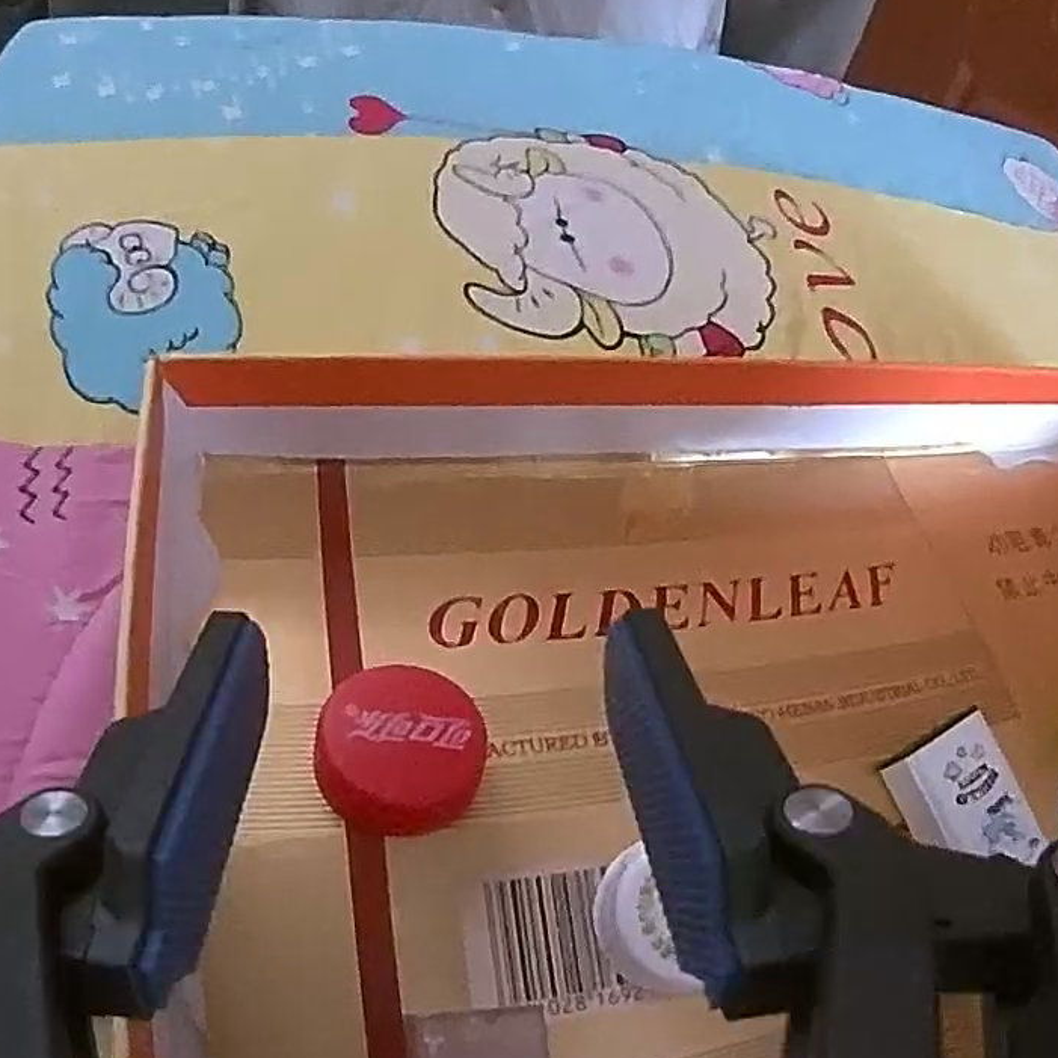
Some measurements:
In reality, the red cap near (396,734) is 29 mm wide.
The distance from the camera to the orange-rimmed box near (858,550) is 207 mm.
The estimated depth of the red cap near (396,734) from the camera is 148 mm.
